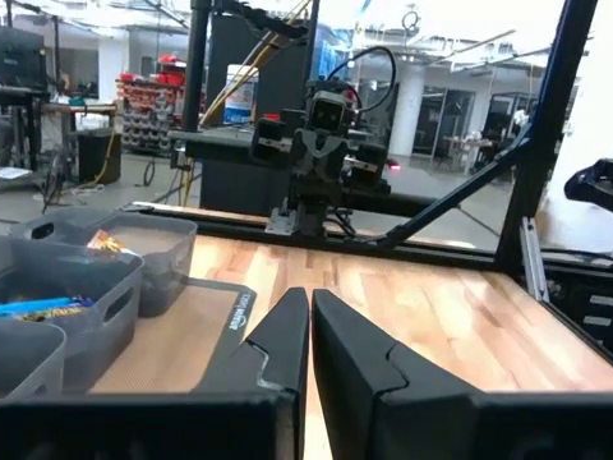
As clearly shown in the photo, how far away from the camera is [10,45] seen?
10.774 ft

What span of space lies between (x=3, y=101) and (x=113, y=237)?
3778 millimetres

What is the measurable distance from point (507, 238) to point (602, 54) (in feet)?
12.528

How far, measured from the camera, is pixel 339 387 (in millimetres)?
77

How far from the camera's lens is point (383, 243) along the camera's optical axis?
695mm

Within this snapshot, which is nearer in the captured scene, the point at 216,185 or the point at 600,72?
the point at 216,185

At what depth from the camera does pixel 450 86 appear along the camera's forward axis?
150.33 inches

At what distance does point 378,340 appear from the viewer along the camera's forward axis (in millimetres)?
76

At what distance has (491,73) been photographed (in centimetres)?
376.0

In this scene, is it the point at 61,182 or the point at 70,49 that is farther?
the point at 70,49

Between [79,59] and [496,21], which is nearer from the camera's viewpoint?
[496,21]

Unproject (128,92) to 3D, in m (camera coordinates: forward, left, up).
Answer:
(3.905, 1.743, 1.342)

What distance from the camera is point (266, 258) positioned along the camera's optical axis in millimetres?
633

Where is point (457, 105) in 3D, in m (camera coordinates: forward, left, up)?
(3.853, -1.353, 1.122)

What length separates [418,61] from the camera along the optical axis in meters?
3.794

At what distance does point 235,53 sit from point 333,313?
140.0 cm

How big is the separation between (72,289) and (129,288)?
0.092 meters

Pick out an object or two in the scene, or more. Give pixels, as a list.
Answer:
- blue bar [21, 307]
